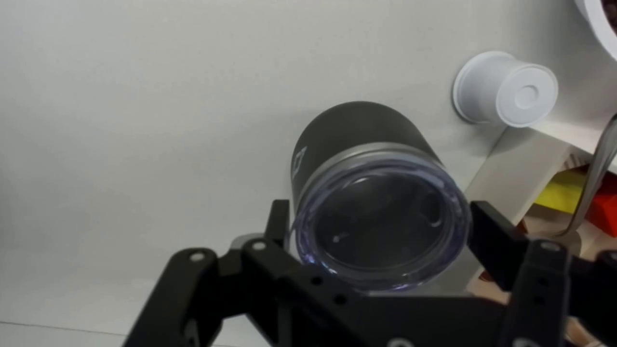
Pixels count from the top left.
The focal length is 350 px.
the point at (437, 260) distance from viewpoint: 0.171 m
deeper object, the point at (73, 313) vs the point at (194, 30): the point at (73, 313)
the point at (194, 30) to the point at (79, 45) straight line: 0.079 m
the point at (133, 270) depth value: 0.310 m
